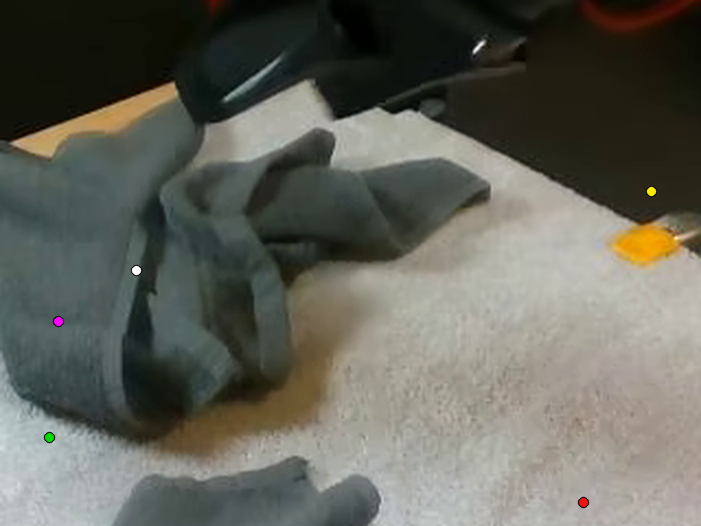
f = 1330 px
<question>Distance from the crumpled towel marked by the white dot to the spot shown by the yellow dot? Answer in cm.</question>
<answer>~75.0 cm</answer>
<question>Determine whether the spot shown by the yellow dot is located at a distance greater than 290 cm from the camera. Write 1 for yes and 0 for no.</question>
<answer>0</answer>
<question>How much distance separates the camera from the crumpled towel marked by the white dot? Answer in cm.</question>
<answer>~64.7 cm</answer>
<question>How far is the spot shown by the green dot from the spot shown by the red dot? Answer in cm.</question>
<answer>~24.3 cm</answer>
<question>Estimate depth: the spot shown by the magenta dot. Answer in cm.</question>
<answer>~61.3 cm</answer>
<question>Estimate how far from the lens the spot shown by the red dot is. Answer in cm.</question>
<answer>~59.7 cm</answer>
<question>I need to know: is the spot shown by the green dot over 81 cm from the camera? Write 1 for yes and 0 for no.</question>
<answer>0</answer>
